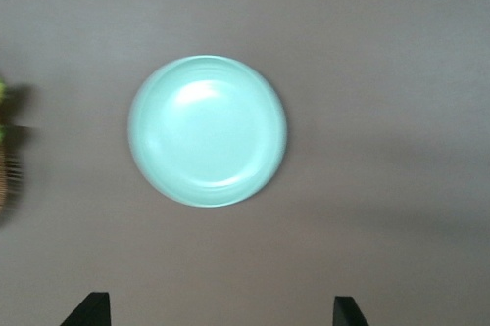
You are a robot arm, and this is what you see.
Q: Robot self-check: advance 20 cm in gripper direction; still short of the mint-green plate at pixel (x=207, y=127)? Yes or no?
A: yes
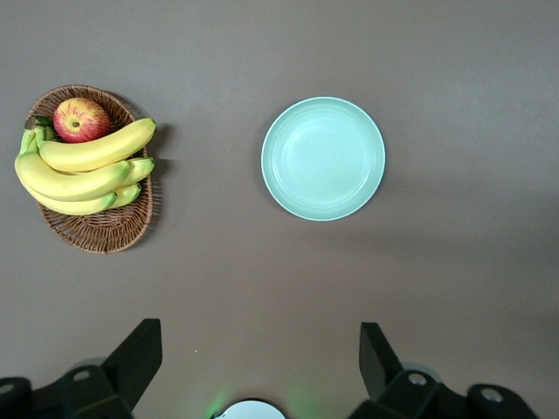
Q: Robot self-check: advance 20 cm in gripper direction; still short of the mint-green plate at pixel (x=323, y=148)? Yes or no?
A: yes
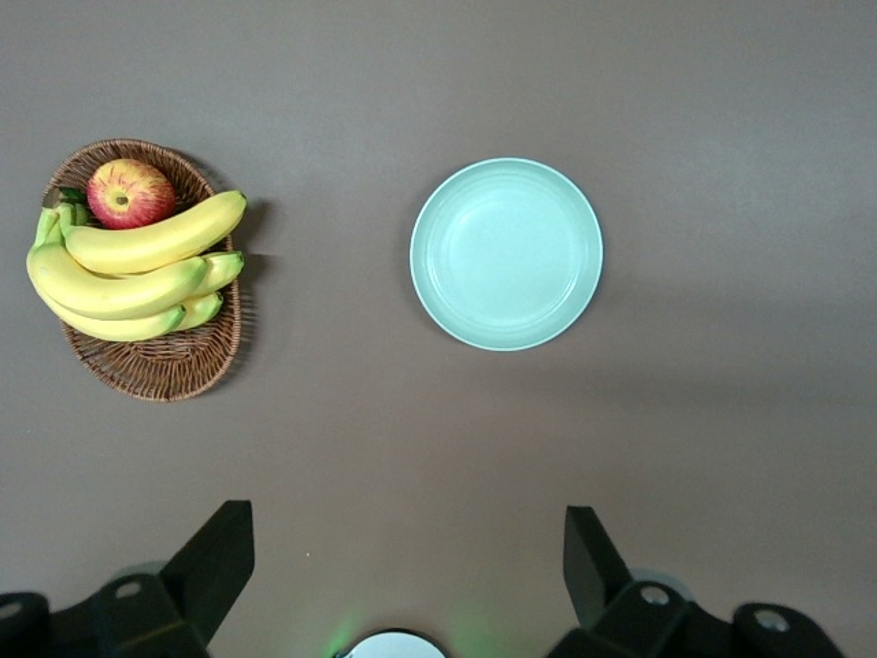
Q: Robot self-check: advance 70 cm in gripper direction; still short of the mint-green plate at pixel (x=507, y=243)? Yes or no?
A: no
